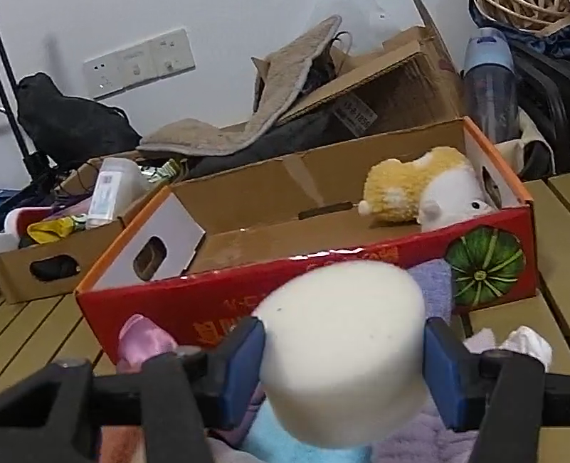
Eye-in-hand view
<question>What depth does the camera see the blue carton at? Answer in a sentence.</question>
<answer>I can't answer that: there isn't a blue carton in the photo.</answer>
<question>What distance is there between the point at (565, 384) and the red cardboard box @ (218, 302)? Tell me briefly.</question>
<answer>Looks like 28.5 cm.</answer>
